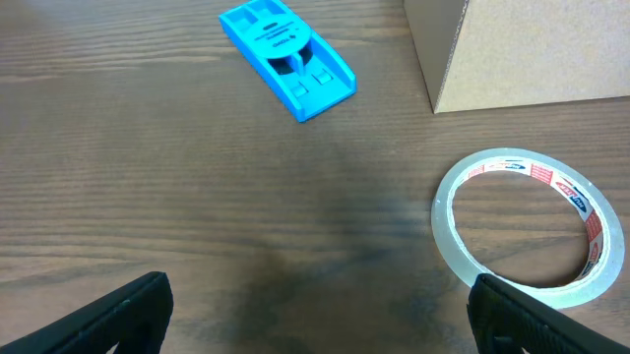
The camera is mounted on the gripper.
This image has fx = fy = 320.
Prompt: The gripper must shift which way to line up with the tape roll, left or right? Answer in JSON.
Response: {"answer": "right"}

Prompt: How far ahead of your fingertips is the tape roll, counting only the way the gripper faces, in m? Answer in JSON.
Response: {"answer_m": 0.106}

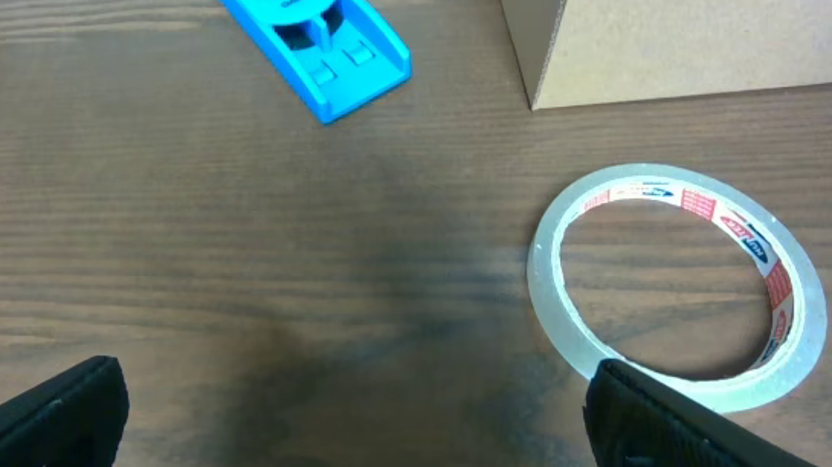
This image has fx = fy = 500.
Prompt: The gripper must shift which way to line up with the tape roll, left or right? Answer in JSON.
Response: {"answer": "right"}

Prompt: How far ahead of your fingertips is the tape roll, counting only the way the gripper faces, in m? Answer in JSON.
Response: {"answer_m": 0.110}

